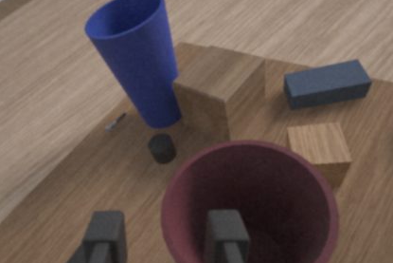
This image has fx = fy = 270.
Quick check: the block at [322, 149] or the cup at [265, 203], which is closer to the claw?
From the fingertips, the nearer of the block at [322, 149] and the cup at [265, 203] is the cup.

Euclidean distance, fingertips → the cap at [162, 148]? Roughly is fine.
The straight-line distance between the gripper tips and the cap at [162, 148] is 6 in.

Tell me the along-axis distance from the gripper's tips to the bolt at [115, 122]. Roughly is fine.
The approach-axis offset between the TCP and the bolt at [115, 122] is 9 in.

